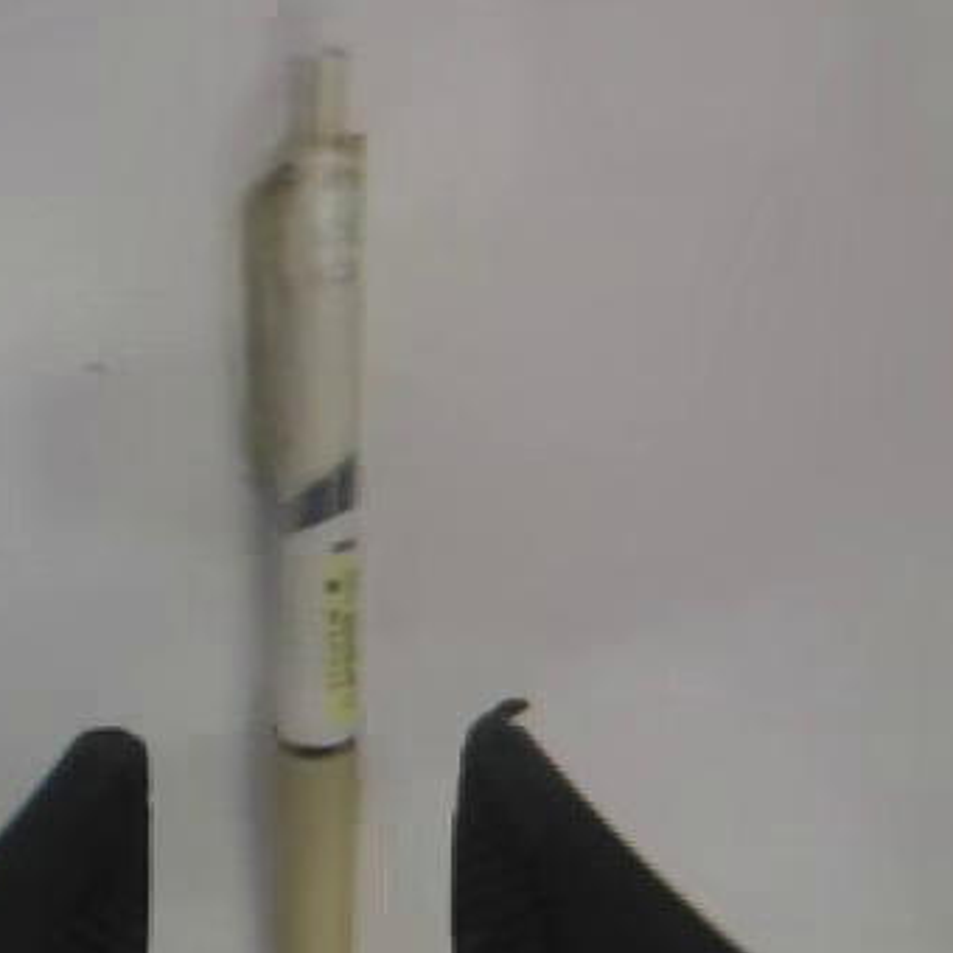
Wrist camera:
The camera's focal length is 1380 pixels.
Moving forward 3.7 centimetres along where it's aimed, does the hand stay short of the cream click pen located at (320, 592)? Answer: yes
